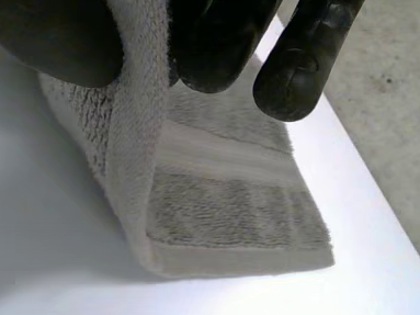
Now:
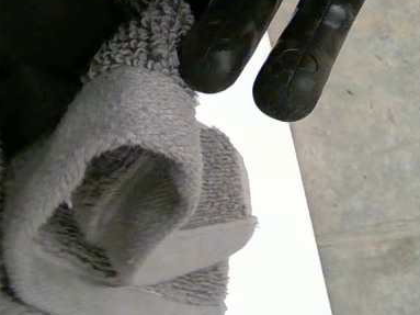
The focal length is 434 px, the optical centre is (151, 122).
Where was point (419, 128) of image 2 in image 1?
out of view
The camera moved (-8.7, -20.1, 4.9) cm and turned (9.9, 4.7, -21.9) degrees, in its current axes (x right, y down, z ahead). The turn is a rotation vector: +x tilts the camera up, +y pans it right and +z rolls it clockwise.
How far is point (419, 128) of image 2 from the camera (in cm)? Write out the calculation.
Match in image 1: out of view, so can't triangulate
Depth by eye ~ 59.3 cm
